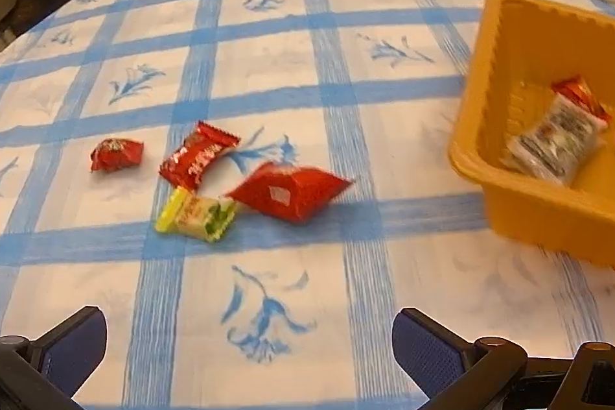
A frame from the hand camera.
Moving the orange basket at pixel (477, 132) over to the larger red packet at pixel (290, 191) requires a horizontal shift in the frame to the left.
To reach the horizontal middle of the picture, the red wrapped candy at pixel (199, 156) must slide right.
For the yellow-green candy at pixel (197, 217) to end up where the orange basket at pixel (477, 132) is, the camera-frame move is 0.140 metres to the right, 0.043 metres up and 0.064 metres back.
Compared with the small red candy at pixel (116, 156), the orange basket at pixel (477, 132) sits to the right in the photo.
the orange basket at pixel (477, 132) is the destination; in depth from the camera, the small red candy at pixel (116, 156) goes closer
